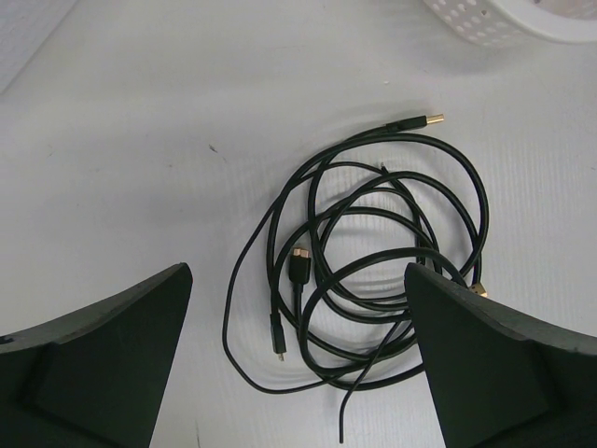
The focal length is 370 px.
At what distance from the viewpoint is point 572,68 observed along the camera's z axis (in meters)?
0.272

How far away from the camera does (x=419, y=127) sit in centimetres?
26.1

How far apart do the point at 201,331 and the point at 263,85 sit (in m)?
0.188

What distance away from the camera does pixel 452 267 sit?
0.798ft

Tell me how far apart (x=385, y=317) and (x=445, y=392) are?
0.564 ft

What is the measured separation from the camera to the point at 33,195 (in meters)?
0.259

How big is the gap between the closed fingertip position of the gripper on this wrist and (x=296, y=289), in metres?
0.128

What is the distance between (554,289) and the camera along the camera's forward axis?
29.3 centimetres

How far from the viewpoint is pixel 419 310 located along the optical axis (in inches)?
5.26

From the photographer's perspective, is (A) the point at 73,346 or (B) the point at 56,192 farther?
(B) the point at 56,192

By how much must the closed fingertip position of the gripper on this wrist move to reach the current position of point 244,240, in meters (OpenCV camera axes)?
(-0.040, -0.009, 0.122)

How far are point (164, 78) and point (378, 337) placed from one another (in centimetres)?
24.8

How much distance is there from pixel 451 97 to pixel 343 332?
0.639ft

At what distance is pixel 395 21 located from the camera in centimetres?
25.9

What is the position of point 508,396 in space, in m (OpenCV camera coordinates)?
(0.044, 0.035, 0.076)

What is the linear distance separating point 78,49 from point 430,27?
0.248 metres

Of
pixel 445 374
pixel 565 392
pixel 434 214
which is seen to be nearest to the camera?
pixel 565 392

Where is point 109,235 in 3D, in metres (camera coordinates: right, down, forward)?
(-0.139, 0.004, 0.266)

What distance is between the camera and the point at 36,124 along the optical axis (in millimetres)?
253

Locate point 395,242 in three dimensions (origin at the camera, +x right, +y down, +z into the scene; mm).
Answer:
(73, 9, 279)

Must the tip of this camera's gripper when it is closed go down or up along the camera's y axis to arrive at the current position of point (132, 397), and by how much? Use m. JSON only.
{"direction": "down", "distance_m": 0.029}

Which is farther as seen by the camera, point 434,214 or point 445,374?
point 434,214

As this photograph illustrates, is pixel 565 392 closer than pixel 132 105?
Yes

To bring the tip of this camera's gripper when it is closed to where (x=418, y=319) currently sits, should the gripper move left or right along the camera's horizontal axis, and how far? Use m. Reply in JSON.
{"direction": "right", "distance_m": 0.045}

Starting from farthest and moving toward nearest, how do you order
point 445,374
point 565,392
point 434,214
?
point 434,214, point 445,374, point 565,392

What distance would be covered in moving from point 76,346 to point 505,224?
0.965 ft

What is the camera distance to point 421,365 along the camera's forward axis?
28.4 centimetres
